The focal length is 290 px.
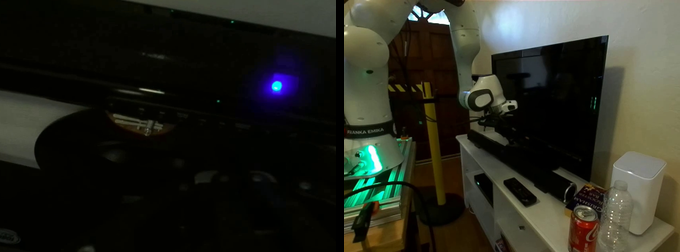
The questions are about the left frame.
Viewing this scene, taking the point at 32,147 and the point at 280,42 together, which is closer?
the point at 280,42

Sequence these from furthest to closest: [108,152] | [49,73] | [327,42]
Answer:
[108,152]
[327,42]
[49,73]

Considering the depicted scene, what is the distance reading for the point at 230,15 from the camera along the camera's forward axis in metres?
0.231

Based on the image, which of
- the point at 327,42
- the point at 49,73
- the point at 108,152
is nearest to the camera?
the point at 49,73

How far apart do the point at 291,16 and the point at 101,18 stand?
0.473 ft

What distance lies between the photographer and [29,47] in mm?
186

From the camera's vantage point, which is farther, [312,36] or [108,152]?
[108,152]

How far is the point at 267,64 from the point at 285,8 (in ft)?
0.204

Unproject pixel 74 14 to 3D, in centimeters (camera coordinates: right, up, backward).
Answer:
(-6.2, 7.4, -19.6)

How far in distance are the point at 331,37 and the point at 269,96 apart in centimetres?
9.1

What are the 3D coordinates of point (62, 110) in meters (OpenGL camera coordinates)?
(-0.111, 0.017, -0.307)

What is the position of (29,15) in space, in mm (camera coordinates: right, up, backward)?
(-90, 72, -192)

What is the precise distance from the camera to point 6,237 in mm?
236

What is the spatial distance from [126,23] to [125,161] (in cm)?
15.9

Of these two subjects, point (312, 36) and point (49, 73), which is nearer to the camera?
point (49, 73)

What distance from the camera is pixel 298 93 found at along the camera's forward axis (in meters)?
0.187

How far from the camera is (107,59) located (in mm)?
187

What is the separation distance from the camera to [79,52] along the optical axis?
18.7 cm

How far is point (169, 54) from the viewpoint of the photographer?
19.1cm

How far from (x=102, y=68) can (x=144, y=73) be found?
0.026m

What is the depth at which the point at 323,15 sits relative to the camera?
22.3cm

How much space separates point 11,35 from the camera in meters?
0.187

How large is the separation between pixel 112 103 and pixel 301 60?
13.0cm
